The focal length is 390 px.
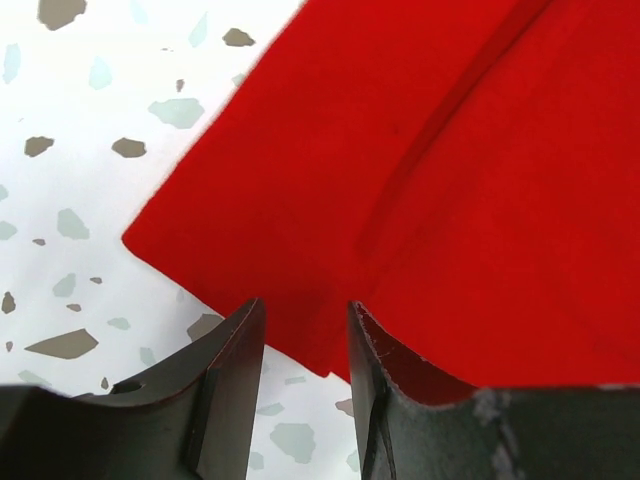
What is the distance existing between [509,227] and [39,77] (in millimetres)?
216

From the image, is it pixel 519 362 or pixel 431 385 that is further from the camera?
pixel 519 362

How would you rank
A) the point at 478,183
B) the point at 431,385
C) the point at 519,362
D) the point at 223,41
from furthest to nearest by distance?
the point at 519,362 > the point at 478,183 > the point at 223,41 > the point at 431,385

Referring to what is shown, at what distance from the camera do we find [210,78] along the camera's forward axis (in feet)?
0.54

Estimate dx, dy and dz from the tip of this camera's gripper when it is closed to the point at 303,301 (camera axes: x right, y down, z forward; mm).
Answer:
(-3, 3, 38)

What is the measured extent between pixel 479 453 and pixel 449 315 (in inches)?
6.63

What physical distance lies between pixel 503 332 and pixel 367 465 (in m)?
0.14

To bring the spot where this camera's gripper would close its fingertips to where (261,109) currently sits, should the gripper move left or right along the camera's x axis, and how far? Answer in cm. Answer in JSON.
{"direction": "left", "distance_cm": 1.9}

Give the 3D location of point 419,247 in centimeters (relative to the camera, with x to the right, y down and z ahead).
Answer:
(4.4, 0.2, 18.5)

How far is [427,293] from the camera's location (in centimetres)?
19.1

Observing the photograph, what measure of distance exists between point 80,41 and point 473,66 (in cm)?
16.4

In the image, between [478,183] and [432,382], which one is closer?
[432,382]

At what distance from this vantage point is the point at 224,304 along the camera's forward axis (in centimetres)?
18.4

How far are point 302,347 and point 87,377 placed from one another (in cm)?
10.6

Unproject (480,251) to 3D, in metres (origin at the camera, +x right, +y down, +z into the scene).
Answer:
(0.074, 0.004, 0.188)

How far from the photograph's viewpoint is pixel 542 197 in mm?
184

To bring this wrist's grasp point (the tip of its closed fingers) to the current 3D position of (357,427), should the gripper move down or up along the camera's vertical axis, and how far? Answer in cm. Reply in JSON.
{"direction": "down", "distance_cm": 2.6}

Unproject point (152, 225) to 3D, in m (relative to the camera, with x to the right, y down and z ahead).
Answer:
(-0.078, -0.008, 0.174)

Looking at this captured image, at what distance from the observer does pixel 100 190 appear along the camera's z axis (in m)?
0.17

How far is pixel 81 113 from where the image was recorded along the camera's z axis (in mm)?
163

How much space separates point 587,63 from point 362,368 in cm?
17.3

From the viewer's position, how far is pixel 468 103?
17.1 centimetres

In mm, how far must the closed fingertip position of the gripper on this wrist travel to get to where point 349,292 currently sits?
44

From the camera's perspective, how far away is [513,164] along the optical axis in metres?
0.18

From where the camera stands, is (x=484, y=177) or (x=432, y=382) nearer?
(x=432, y=382)

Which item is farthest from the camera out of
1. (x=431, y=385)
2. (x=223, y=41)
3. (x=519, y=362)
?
(x=519, y=362)

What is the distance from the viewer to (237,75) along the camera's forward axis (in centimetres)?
16.4
